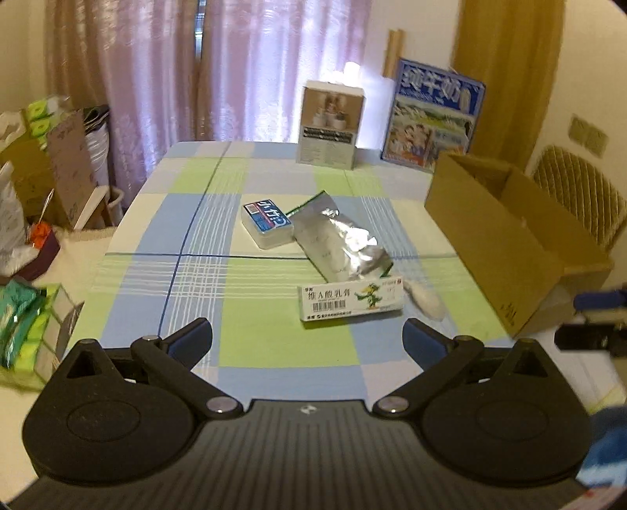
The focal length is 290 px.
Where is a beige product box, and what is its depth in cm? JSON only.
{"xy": [332, 108], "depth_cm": 56.9}
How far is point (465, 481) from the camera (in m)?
0.04
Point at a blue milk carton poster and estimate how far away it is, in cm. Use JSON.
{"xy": [436, 105], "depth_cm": 60.8}
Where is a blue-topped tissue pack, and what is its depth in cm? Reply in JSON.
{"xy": [266, 224], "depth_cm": 41.7}
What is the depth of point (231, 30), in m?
1.09
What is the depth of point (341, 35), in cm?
118.7
